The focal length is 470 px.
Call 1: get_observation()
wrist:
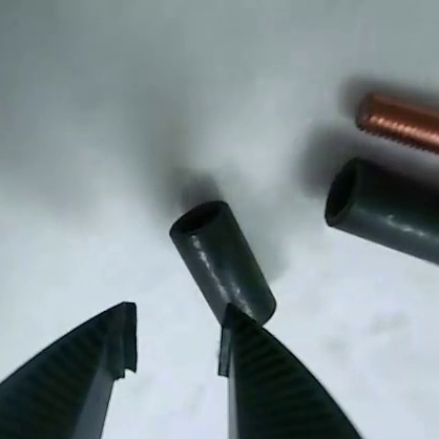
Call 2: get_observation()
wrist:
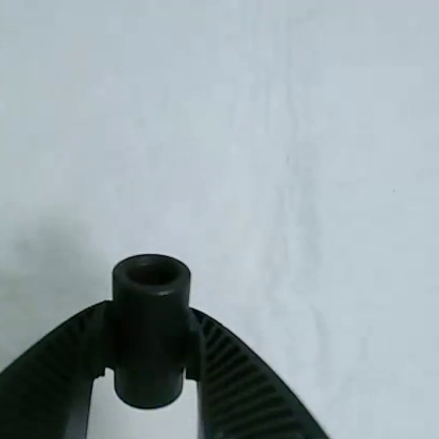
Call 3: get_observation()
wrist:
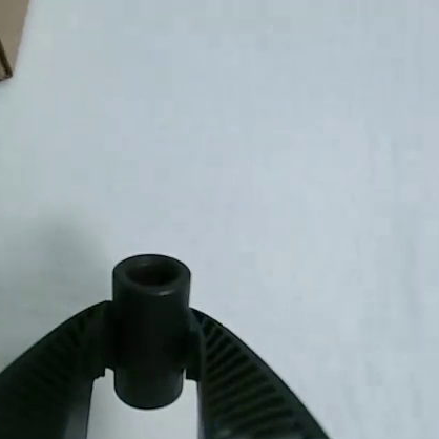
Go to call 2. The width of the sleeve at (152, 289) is one inch.
